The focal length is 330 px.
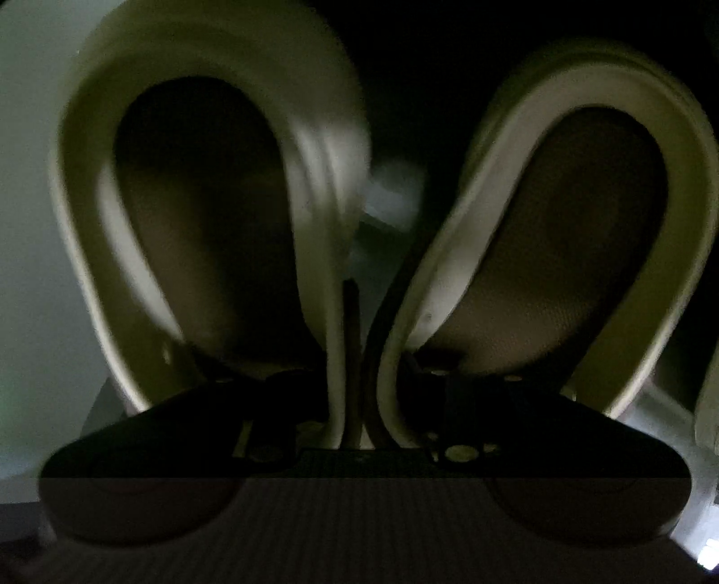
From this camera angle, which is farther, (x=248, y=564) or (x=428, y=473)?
(x=428, y=473)

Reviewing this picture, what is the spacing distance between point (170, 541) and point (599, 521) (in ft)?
0.22

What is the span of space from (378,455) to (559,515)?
3.7 cm

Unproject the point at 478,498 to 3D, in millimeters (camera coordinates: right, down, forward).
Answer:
(19, 33, 46)

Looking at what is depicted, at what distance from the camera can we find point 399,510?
45 mm

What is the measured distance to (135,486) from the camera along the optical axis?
4.3 centimetres

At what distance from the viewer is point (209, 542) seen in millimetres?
36

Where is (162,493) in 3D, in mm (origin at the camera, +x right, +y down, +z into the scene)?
(-36, 34, 43)

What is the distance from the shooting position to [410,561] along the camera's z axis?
3.5 centimetres

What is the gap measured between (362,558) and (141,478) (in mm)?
42

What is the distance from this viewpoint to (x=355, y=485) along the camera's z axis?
5.1 cm

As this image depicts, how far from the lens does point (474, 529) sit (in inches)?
1.56

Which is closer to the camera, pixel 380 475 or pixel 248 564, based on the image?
pixel 248 564

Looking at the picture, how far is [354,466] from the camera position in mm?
57

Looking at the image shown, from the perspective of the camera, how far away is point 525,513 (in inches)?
1.61

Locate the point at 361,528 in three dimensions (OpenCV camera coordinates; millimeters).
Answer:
(-1, 34, 42)

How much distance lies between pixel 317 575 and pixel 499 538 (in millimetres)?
27

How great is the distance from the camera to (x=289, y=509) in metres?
0.04
